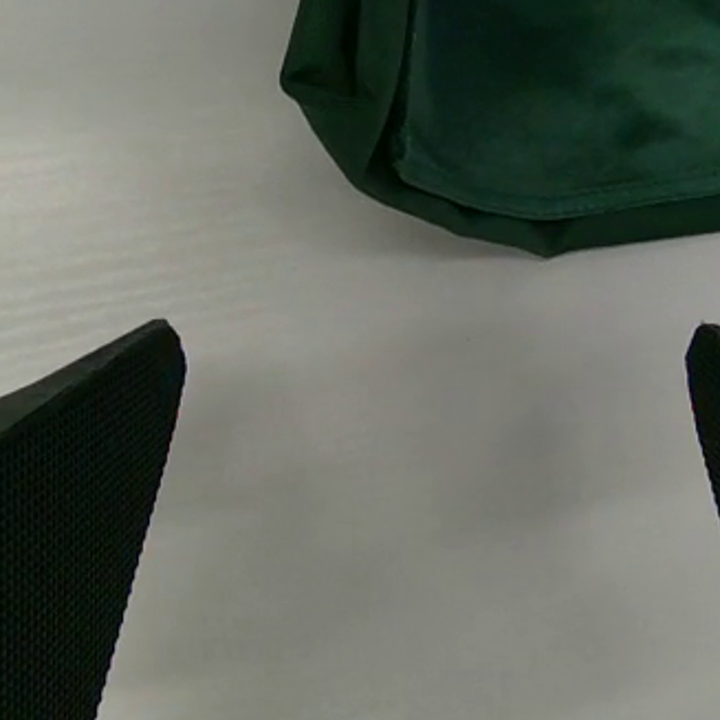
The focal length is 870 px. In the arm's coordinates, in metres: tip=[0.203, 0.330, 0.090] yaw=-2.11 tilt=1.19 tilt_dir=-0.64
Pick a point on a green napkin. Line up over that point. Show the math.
Green napkin: pixel (588, 25)
Where the gripper would land: (361, 400)
Gap right in the picture ≈ 0.064 m
Gap up in the picture ≈ 0.114 m
Picture right, in the arm's axes = (cos(yaw), sin(yaw)) = (cos(-2.11), sin(-2.11)) = (-0.513, -0.858)
Picture up, in the arm's axes = (-sin(yaw), cos(yaw)) = (0.858, -0.513)
Move = gap right × picture right + gap up × picture up = 0.064 × (-0.513, -0.858) + 0.114 × (0.858, -0.513) = (0.065, -0.113) m
Goal = tip + move = (0.203, 0.330) + (0.065, -0.113) = (0.268, 0.217) m
Distance to move = √(0.065² + (-0.113)²) = 0.130 m
Lined up before the move (within 0.02 m)? 0.130 ≥ 0.02, so no
